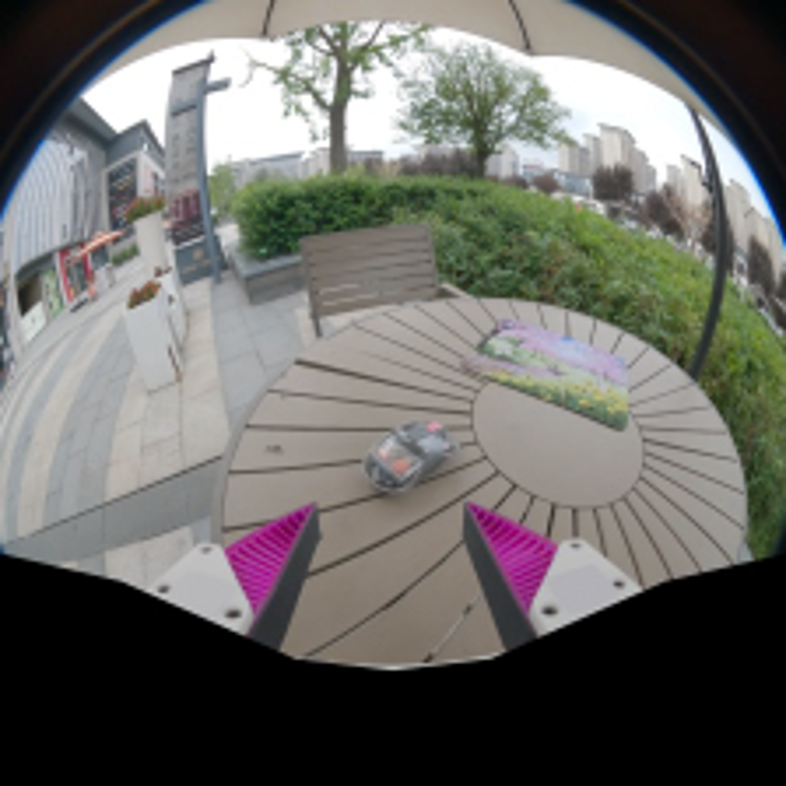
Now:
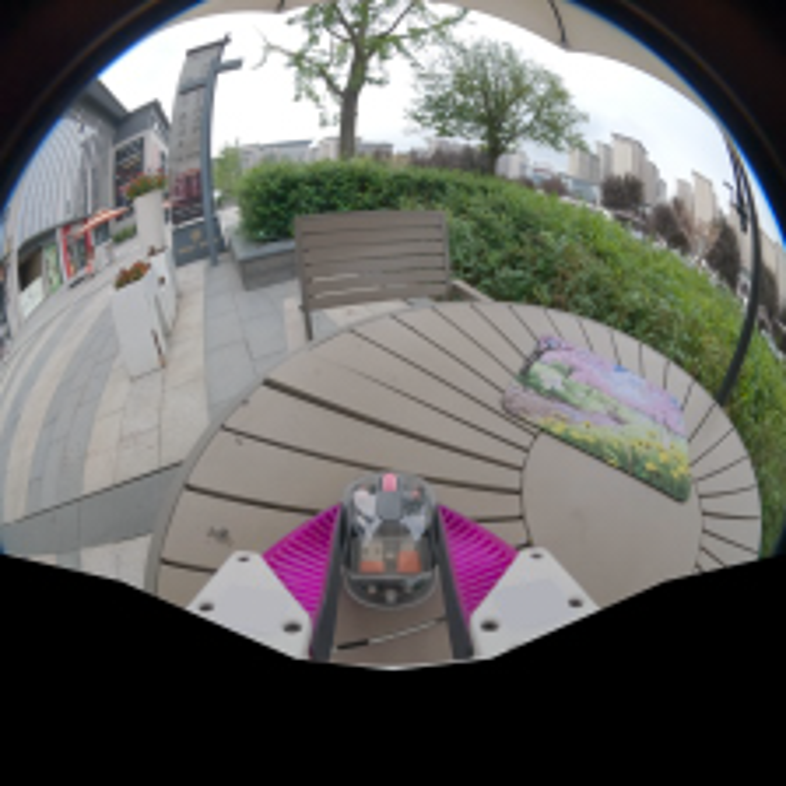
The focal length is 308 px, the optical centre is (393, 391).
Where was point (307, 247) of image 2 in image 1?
[312, 262]
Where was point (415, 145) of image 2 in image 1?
[405, 152]
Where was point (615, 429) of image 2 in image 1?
[553, 378]
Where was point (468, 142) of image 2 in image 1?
[456, 145]
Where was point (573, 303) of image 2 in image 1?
[559, 296]
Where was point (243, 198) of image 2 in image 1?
[243, 217]
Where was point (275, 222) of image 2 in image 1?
[275, 239]
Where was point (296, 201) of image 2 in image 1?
[294, 218]
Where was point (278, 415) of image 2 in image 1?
[308, 380]
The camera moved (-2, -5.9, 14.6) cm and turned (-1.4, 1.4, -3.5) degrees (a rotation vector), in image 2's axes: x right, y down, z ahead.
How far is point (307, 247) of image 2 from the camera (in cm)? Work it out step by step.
Match in image 1: (312, 262)
Lens distortion: too large to triangulate
Depth by eye ~ 81.1 cm
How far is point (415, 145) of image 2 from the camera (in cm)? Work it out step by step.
Match in image 1: (405, 152)
Lens distortion: too large to triangulate
Depth by eye ~ 407.5 cm
